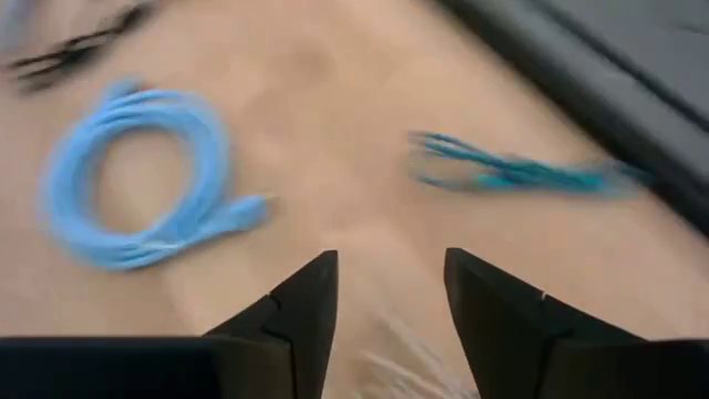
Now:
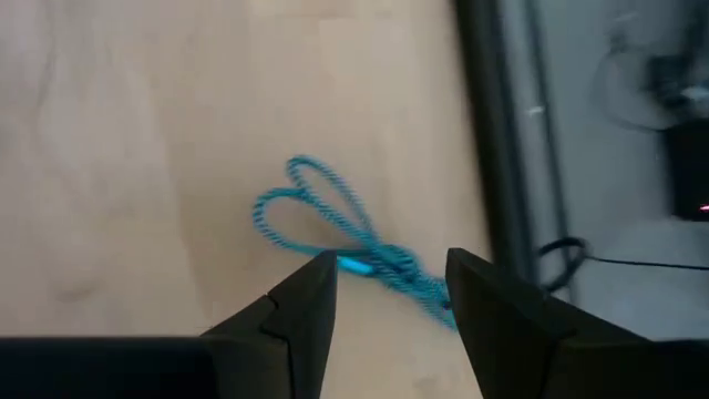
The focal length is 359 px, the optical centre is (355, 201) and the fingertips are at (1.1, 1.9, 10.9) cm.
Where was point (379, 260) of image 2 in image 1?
[503, 167]
